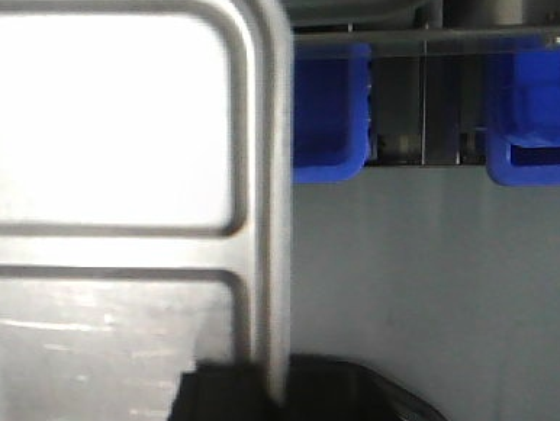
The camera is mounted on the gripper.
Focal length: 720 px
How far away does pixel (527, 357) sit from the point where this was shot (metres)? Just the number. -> 1.041
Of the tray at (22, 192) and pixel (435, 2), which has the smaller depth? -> tray at (22, 192)
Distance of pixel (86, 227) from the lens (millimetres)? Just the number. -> 122
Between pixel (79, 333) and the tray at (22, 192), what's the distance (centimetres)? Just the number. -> 2.7
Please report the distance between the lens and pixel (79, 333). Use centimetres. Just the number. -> 12.6
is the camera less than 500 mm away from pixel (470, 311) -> No.
